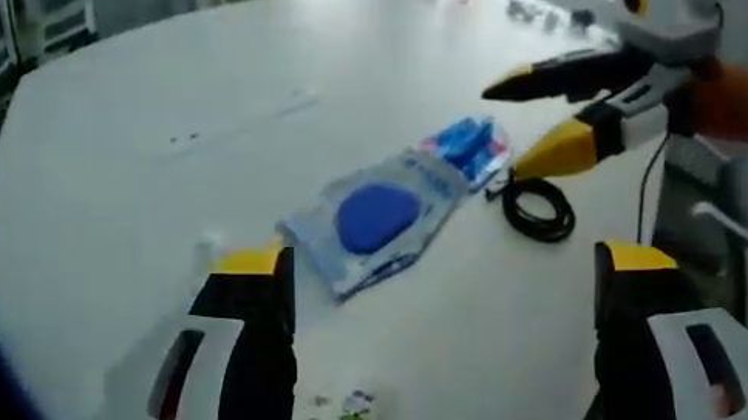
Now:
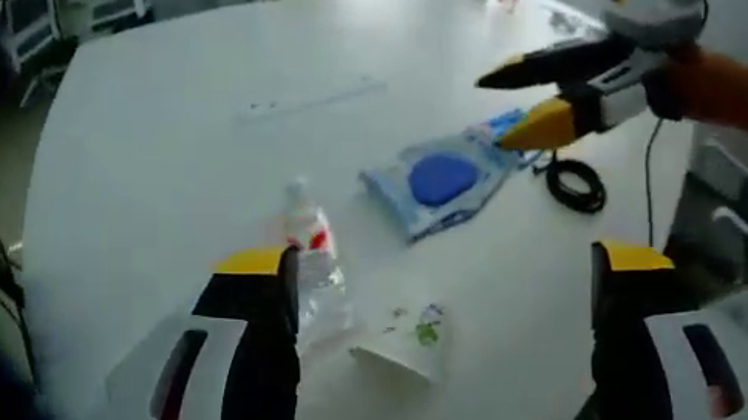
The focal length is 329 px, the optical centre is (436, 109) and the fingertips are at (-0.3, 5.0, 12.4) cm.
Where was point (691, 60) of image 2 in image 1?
[713, 76]
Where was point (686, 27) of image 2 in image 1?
[708, 40]
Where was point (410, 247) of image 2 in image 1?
[336, 312]
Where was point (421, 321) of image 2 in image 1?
[345, 412]
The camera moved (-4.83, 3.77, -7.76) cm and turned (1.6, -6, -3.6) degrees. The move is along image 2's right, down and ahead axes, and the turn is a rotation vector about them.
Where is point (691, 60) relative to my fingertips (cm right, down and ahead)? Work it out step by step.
Same point in image 1: (713, 76)
Lens distortion: too large to triangulate
Depth by eye ≈ 18.6 cm
Right of the camera ≈ 18.8 cm
Down from the camera ≈ -3.6 cm
Offset = (right, down, depth) - fingertips = (18.8, -3.6, 18.6) - (-0.3, 5.0, 12.4) = (19.1, -8.6, 6.2) cm
Between the fingers? no
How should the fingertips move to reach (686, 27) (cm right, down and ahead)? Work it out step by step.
Same point in image 1: (708, 40)
Lens distortion: too large to triangulate
Depth by eye ≈ 17.4 cm
Right of the camera ≈ 17.4 cm
Down from the camera ≈ -5.7 cm
Offset = (right, down, depth) - fingertips = (17.4, -5.7, 17.4) - (-0.3, 5.0, 12.4) = (17.7, -10.7, 5.0) cm
Between the fingers? no
